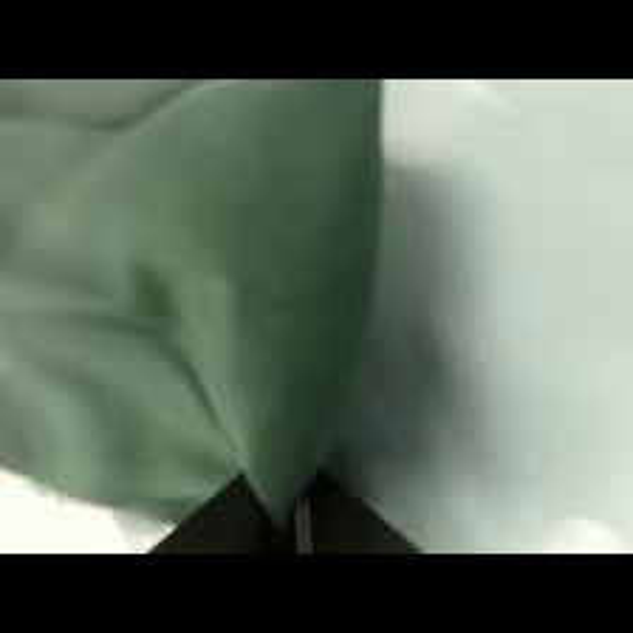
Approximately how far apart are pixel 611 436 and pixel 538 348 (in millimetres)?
25

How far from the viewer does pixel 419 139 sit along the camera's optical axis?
15.2 centimetres

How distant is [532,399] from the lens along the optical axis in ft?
0.517

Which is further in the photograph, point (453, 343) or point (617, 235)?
point (453, 343)

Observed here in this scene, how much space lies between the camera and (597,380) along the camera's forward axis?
14.3cm

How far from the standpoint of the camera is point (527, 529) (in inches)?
6.67

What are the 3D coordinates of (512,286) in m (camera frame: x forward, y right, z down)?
(0.150, 0.055, -0.015)

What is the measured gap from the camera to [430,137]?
0.150m

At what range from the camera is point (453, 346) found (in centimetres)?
16.7

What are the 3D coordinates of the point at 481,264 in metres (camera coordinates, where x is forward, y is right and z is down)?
(0.154, 0.049, -0.021)

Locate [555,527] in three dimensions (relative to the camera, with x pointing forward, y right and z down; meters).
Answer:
(0.163, 0.070, 0.044)

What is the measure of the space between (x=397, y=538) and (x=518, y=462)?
0.153 ft

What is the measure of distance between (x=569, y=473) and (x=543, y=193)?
0.067m

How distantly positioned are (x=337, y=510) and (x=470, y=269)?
66mm

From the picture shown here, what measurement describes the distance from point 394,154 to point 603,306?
0.197 feet

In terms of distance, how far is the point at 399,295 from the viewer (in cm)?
17.1

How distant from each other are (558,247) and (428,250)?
0.033 metres

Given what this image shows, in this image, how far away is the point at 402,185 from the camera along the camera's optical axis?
0.160m

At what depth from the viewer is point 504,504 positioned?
0.172m
